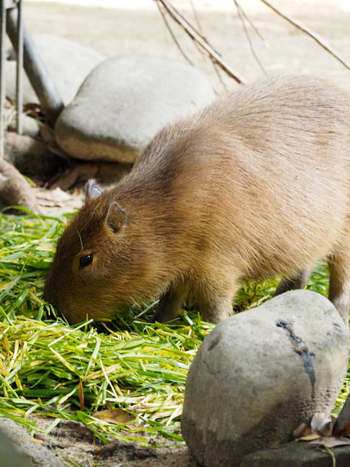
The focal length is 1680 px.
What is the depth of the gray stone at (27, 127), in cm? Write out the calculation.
Edge pixels: (9, 122), (39, 131)
Physical size ≈ 27.4 cm
Apparent size = √((39 - 9)² + (131 - 122)²) = 31 px
Depth = focal length · physical size / apparent size = 1680 · 27.4 / 31 = 1484.9 cm
